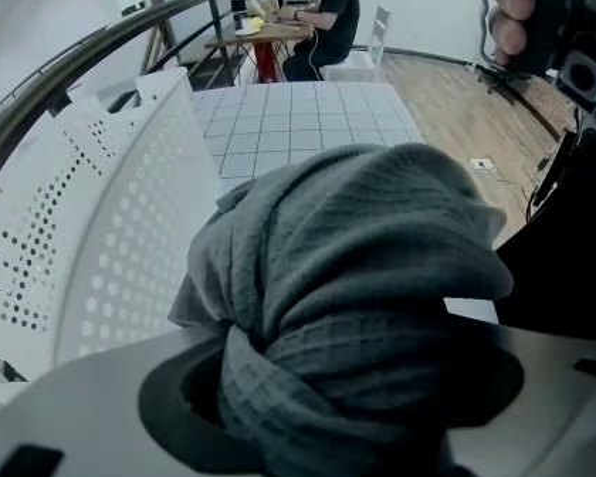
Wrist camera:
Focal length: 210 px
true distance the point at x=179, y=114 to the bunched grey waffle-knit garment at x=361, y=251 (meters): 0.256
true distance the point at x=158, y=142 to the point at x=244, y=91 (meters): 0.502
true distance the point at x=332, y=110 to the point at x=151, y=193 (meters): 0.466
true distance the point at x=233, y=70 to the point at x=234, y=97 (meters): 1.648
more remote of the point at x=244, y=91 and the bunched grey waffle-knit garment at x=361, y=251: point at x=244, y=91
